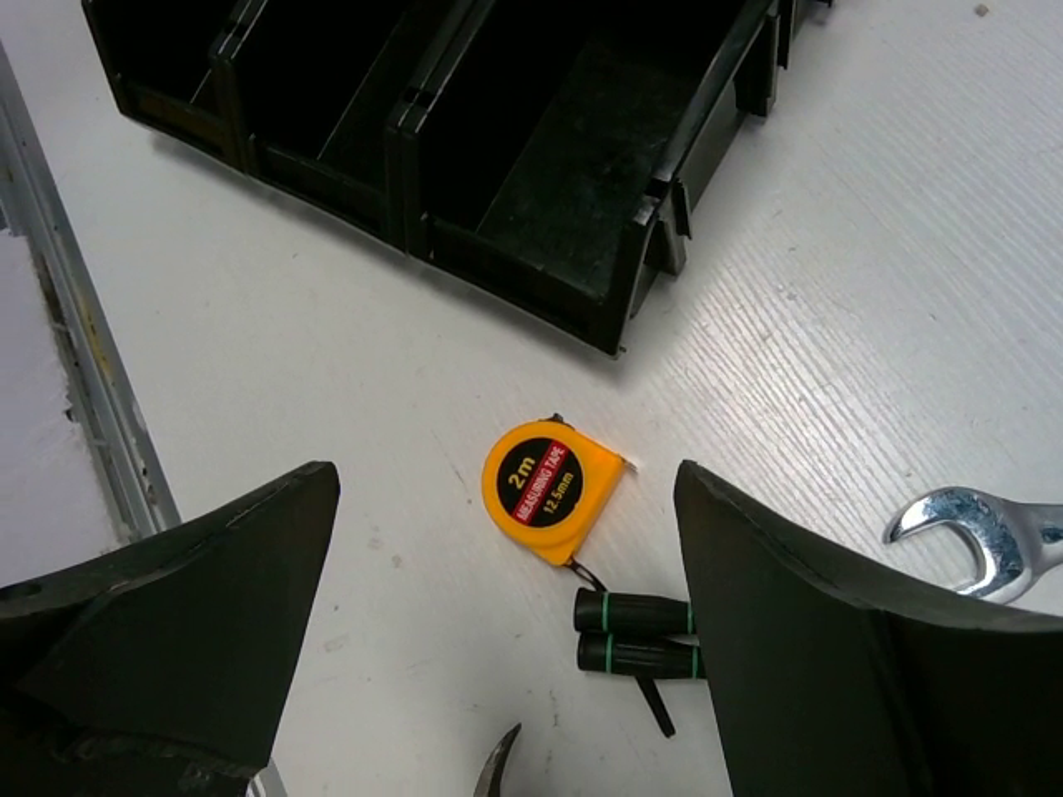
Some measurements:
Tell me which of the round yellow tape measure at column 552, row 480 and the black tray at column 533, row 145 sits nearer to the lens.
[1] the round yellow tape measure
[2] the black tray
[1] the round yellow tape measure

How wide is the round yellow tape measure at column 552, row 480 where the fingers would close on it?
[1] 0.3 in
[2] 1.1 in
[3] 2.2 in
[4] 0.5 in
[3] 2.2 in

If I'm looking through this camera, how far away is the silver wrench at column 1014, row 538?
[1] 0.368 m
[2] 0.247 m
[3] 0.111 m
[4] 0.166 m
[2] 0.247 m

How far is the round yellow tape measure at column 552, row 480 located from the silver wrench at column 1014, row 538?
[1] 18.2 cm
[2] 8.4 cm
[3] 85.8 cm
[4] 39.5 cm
[1] 18.2 cm

